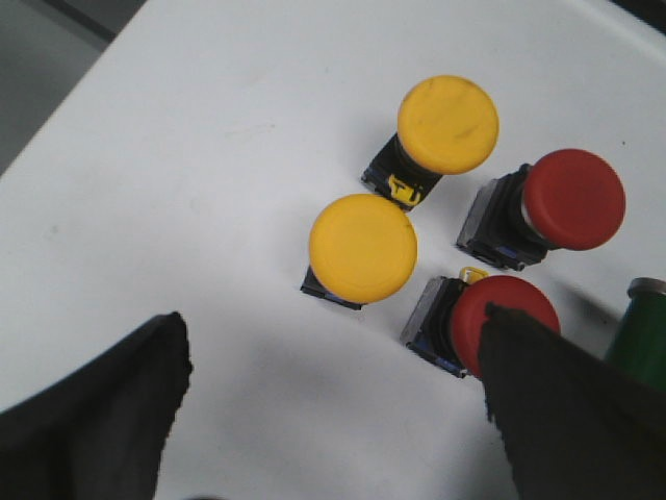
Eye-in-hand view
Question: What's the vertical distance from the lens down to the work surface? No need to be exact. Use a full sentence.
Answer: The camera is 0.25 m above the work surface.

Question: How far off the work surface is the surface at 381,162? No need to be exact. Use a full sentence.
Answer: Relative to the work surface, the height of the surface at 381,162 is 0.03 m.

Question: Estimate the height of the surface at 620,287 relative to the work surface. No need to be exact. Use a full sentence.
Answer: Relative to the work surface, the height of the surface at 620,287 is 0.00 m.

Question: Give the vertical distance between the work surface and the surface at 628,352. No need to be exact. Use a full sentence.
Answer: The surface at 628,352 is 0.06 m above the work surface.

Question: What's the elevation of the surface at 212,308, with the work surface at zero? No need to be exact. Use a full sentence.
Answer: Measured up from the work surface, the surface at 212,308 is at 0.00 m.

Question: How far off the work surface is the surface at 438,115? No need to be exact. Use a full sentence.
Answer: Measured up from the work surface, the surface at 438,115 is at 0.08 m.

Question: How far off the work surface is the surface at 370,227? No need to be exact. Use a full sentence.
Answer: Measured up from the work surface, the surface at 370,227 is at 0.08 m.

